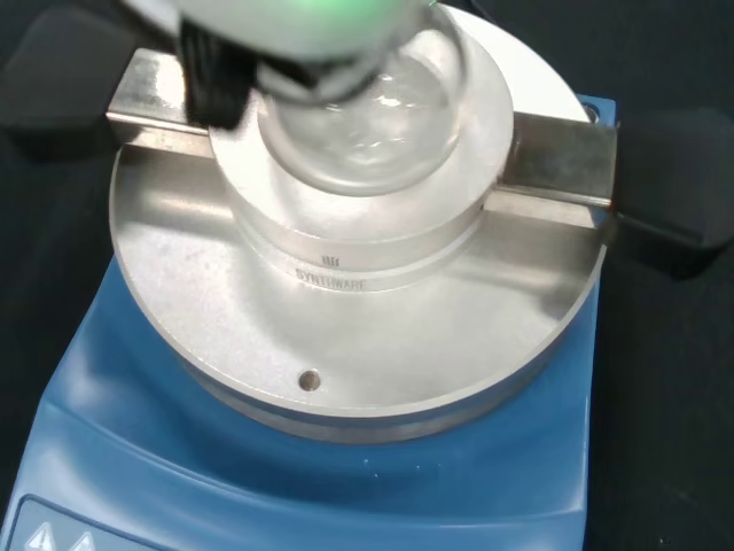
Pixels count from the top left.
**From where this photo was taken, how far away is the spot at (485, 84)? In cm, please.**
It's about 19.0 centimetres away.

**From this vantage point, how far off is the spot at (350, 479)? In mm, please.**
201 millimetres from the camera.

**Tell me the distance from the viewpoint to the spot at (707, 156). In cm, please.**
It's 18.1 centimetres away.

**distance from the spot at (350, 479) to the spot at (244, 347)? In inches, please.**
The distance is about 2.0 inches.

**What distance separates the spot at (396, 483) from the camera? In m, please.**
0.201 metres or so.

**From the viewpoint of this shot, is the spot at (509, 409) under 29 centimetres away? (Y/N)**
Y

